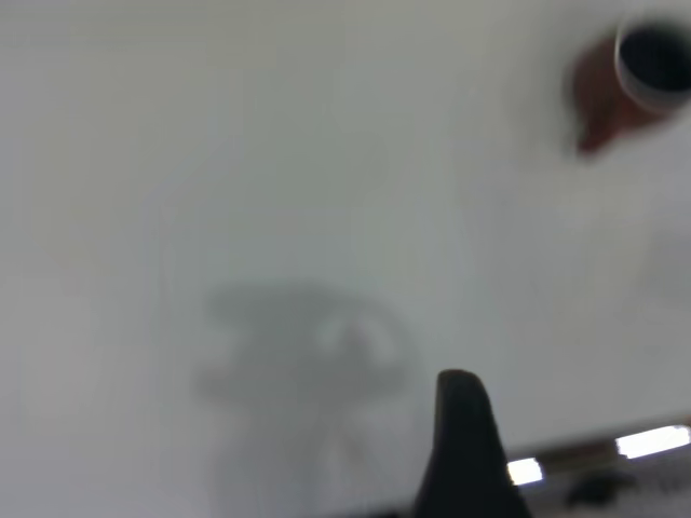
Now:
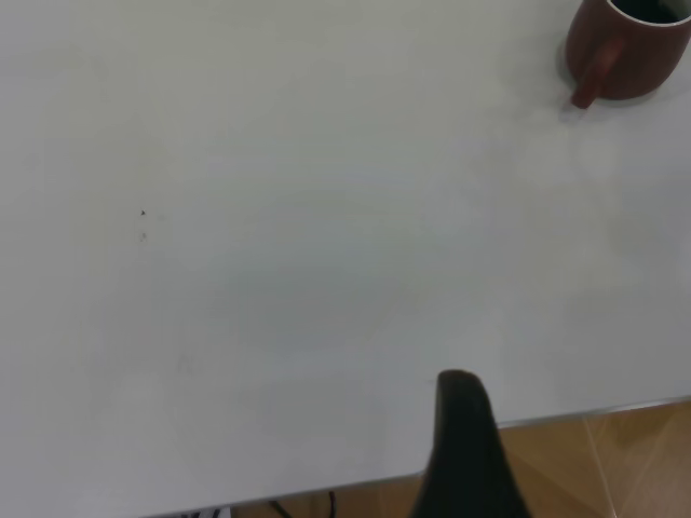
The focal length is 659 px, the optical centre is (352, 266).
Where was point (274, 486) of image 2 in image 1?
out of view
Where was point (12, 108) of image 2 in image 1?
[3, 184]
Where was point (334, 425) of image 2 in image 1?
[360, 479]
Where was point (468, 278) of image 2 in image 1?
[468, 336]
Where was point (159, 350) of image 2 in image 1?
[202, 426]
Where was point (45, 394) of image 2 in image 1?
[112, 473]
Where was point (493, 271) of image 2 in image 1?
[492, 327]
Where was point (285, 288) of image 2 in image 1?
[305, 359]
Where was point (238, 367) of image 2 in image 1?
[272, 436]
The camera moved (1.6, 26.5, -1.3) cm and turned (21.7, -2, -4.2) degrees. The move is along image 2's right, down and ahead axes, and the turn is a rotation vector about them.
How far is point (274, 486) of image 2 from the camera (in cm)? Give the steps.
In image 1: out of view, so can't triangulate
Depth by eye ~ 45.3 cm
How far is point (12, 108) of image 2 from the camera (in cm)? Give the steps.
In image 1: (3, 184)
Lens distortion: small
Without the rotation = (3, 184) rotated by (-21.7, 2, 4.2) degrees = (24, 412)
Parallax in y = 412 - 108 = 304 px
Pixels from centre = 412 - 266 = 146 px
Depth = (focal length * move down - pixels from centre * move ahead) / parallax = (659 * 26.5 - 146 * (-1.3)) / 304 = (17463.5 - (-189.8)) / 304 = 17653.3 / 304 = 58.1 cm
